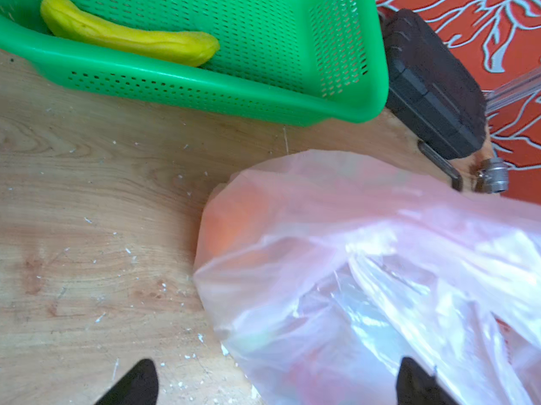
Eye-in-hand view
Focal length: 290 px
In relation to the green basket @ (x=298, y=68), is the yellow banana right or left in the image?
Left
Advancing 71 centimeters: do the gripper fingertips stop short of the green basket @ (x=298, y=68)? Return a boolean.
False
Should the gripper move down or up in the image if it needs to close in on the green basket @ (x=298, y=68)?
Up
